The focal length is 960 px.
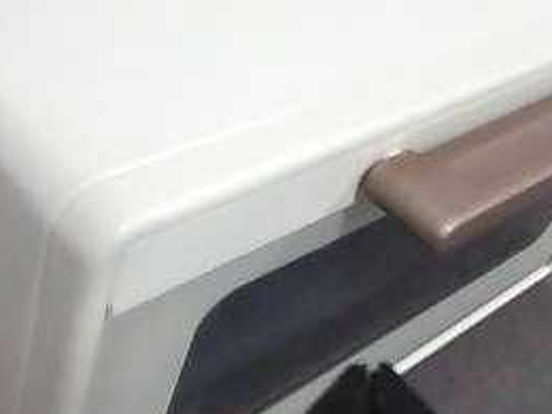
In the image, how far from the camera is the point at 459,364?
1.495 ft

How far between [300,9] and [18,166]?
0.301 feet

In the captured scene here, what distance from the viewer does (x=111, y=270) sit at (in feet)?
0.629

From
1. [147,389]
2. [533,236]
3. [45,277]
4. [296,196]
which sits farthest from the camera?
[533,236]

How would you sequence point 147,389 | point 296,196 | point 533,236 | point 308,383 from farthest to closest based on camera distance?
point 533,236 → point 308,383 → point 147,389 → point 296,196

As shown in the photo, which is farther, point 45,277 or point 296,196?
point 296,196

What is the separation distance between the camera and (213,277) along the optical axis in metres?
0.226

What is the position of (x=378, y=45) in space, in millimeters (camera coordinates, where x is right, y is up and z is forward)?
(27, 42, 251)

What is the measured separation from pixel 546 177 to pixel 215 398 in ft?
0.376

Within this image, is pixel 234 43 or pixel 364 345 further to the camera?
pixel 364 345

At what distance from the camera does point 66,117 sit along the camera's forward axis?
0.201 metres

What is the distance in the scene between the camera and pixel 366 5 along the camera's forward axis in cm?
26.4

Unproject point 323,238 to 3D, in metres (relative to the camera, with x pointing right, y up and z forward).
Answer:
(0.013, -0.008, 0.255)

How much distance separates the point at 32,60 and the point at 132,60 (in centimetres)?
2.1

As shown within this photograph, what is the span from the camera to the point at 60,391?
21.7 centimetres

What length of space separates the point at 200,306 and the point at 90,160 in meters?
0.053

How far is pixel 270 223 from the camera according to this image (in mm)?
224

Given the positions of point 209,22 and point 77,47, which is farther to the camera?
point 209,22

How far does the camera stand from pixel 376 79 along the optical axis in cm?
24.0

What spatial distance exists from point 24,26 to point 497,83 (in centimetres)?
12.2

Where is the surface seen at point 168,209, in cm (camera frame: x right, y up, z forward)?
(-2.1, 0.0, 19.3)

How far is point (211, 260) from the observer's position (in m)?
0.217

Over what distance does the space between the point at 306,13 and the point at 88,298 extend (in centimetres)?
9.9
